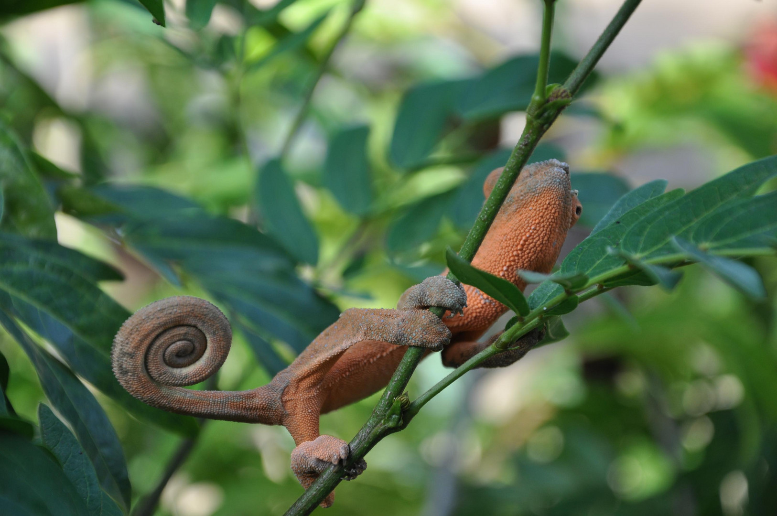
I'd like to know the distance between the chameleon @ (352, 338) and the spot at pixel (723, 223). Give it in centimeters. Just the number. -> 9.7
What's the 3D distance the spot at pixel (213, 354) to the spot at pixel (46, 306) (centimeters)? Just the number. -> 5.3
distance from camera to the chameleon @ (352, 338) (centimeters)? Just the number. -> 24.2
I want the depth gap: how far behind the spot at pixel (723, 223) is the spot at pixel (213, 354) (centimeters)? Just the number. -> 3.6
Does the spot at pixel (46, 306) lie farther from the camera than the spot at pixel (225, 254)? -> No.
